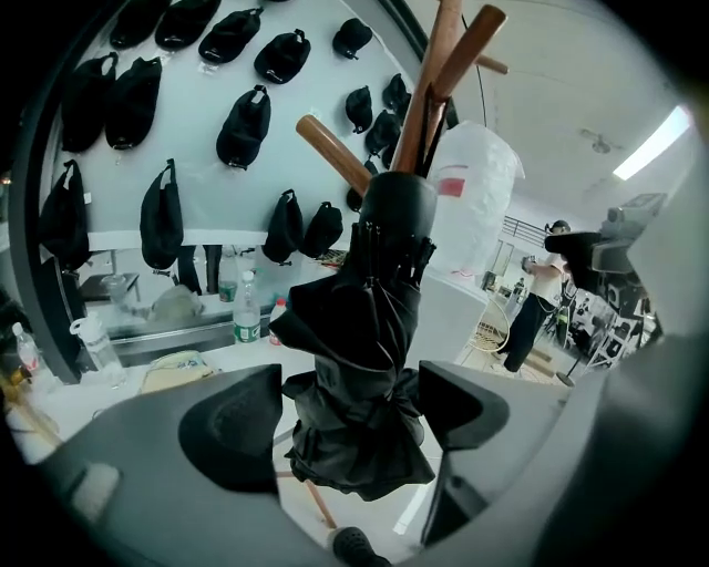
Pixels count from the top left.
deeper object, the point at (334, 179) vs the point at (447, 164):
point at (334, 179)
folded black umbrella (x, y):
(361, 354)
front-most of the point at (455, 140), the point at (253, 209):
point at (455, 140)
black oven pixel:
no black oven visible
